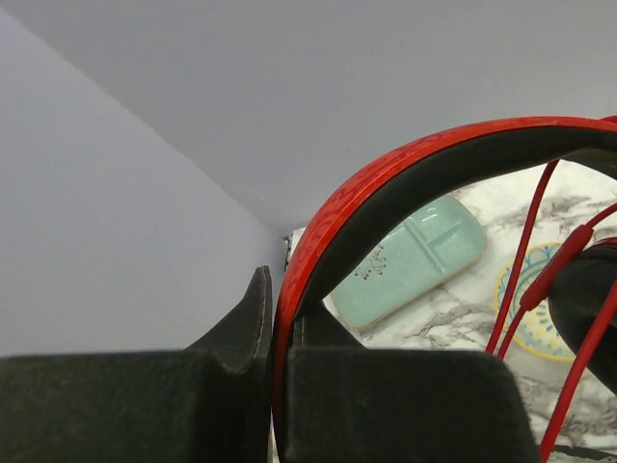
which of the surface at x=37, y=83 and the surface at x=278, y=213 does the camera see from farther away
The surface at x=278, y=213 is the farther one.
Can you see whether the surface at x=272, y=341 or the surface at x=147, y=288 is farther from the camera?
The surface at x=147, y=288, it's more distant.
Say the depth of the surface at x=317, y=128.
Estimated at 502 millimetres.
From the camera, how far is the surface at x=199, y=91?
Approximately 465 millimetres.
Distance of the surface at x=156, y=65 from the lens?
Approximately 438 millimetres.
